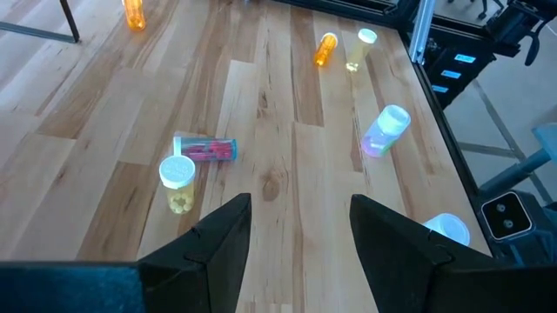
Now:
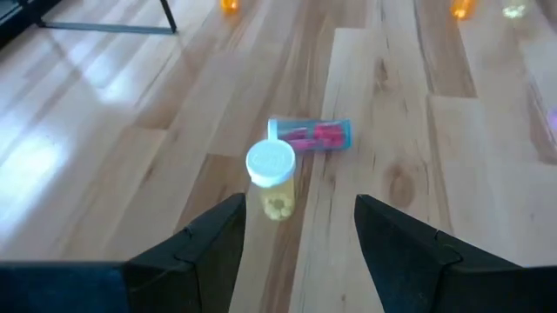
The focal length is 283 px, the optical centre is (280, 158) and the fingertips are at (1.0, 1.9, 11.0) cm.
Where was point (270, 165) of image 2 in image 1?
[177, 173]
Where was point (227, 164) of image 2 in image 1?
[137, 170]
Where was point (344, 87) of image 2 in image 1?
[234, 111]
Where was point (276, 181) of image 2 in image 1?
[181, 185]
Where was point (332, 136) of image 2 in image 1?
[223, 150]
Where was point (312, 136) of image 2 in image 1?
[208, 151]
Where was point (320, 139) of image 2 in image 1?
[214, 153]
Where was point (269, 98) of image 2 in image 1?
[173, 116]
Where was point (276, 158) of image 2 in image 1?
[181, 168]
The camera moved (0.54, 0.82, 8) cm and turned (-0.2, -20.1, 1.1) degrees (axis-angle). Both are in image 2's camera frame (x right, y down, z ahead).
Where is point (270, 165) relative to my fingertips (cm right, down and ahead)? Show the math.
In image 1: (177, 173)
Lens distortion: small, but there's too little parallax to triangulate reliably
Depth by eye ≈ 15.0 cm
Right of the camera = (x − centre x) × depth / focal length = (270 − 280) × 15.0 / 283 = -0.5 cm
Down from the camera = (y − centre y) × depth / focal length = (165 − 158) × 15.0 / 283 = 0.4 cm
Offset = (right, down, depth) − fingertips = (-0.5, 0.4, 15.0) − (1.0, 1.9, 11.0) = (-1.5, -1.5, 4.0) cm
Would closing now pinch that exact spot? no
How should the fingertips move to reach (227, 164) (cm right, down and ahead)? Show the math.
In image 1: (137, 170)
Lens distortion: small, but there's too little parallax to triangulate reliably
Depth by eye ≈ 22.8 cm
Right of the camera = (x − centre x) × depth / focal length = (227 − 280) × 22.8 / 283 = -4.3 cm
Down from the camera = (y − centre y) × depth / focal length = (164 − 158) × 22.8 / 283 = 0.5 cm
Offset = (right, down, depth) − fingertips = (-4.3, 0.5, 22.8) − (1.0, 1.9, 11.0) = (-5.3, -1.4, 11.8) cm
Would closing now pinch that exact spot? no
